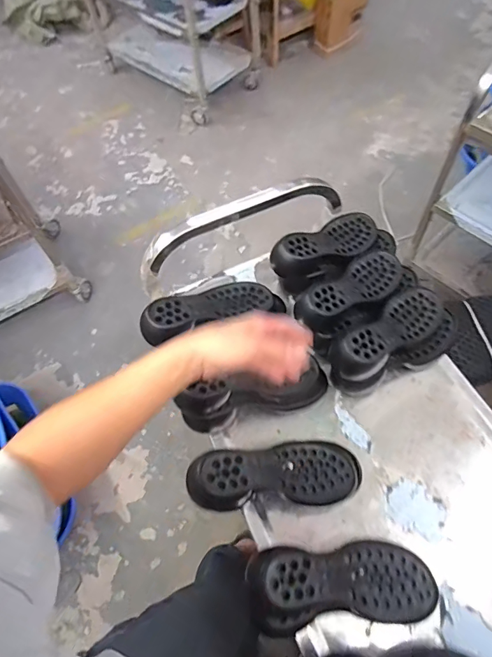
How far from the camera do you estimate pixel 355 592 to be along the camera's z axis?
0.550 metres

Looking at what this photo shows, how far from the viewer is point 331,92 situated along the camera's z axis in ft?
7.360

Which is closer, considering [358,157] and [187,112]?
[358,157]

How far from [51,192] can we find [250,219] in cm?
103.7

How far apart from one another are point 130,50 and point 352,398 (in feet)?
8.001

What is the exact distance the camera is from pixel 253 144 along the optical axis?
2093 millimetres

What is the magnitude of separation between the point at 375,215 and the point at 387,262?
3.876 feet

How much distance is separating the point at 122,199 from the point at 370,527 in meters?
1.851

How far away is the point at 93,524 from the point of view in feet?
4.348

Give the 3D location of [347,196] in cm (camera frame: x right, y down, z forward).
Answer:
(46.6, -60.7, 193.2)

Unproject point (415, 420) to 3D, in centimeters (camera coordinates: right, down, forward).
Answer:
(28.9, 15.6, 71.5)

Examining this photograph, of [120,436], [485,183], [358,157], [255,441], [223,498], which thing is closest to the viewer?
[120,436]

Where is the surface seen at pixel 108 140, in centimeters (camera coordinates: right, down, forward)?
(-75.2, -102.3, 228.5)

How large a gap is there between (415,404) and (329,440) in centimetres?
16.4

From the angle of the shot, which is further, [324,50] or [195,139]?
[324,50]

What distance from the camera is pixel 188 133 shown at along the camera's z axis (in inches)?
86.36

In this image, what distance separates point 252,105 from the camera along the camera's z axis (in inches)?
88.40

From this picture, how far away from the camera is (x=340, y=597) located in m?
0.531

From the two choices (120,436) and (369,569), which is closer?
(120,436)

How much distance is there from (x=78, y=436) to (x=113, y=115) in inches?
95.26

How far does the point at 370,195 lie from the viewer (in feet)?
6.332

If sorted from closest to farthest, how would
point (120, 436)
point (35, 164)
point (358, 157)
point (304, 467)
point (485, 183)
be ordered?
point (120, 436)
point (304, 467)
point (485, 183)
point (358, 157)
point (35, 164)

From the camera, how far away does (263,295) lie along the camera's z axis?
802 mm
